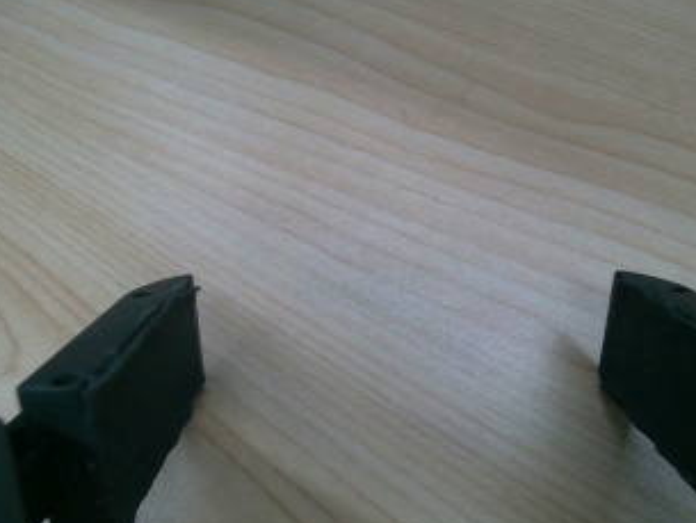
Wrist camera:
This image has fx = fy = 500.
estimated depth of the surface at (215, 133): 13.5 cm
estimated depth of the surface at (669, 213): 12.0 cm
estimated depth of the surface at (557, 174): 12.6 cm
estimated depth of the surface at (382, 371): 10.3 cm
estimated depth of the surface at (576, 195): 12.3 cm
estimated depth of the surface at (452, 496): 9.1 cm
